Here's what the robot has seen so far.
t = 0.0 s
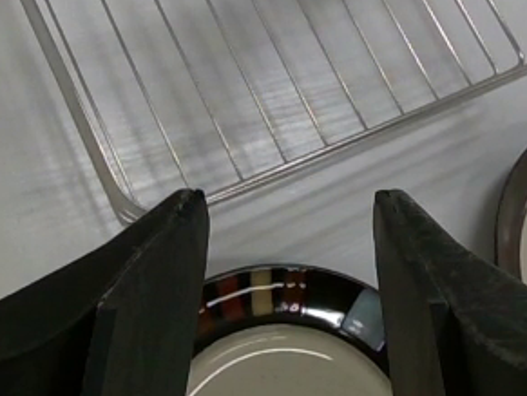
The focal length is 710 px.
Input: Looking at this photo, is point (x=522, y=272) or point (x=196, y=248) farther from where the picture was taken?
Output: Point (x=522, y=272)
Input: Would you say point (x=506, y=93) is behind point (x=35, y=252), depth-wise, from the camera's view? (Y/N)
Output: Y
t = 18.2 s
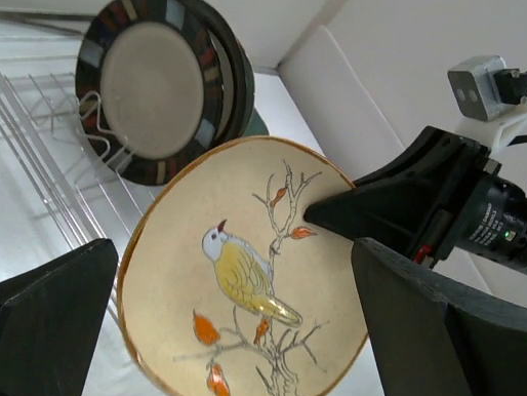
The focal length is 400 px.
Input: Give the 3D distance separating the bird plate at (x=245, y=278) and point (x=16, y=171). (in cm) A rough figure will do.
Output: Approx. 32 cm
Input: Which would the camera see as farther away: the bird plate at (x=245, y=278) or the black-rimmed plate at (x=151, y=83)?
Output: The black-rimmed plate
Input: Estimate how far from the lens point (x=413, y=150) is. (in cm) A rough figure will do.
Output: Approx. 32 cm
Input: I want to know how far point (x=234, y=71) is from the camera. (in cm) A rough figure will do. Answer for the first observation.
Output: Approx. 45 cm
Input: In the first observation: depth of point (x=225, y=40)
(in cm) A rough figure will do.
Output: Approx. 45 cm
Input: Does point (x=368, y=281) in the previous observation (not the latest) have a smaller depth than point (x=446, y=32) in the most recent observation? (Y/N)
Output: Y
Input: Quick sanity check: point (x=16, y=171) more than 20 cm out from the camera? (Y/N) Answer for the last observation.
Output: Y
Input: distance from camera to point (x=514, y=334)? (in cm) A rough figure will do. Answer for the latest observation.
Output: Approx. 6 cm
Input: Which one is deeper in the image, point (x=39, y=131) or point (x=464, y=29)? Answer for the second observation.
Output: Point (x=464, y=29)
